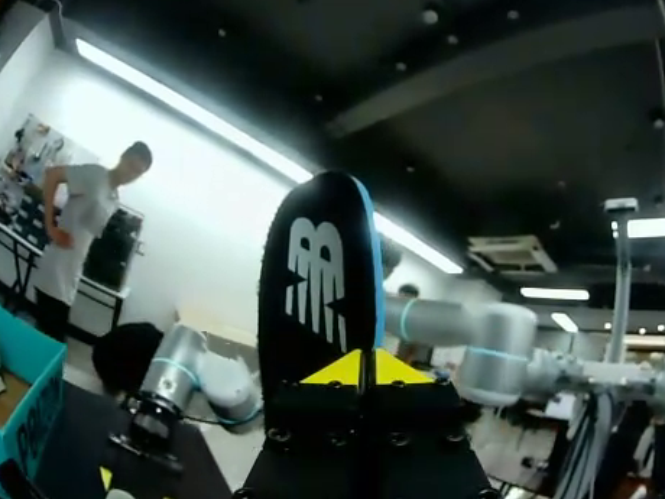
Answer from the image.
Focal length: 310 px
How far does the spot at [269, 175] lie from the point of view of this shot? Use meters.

3.3 m, roughly.

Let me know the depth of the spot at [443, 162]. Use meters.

About 3.4 m.

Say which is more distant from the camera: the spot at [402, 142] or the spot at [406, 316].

That would be the spot at [402, 142].

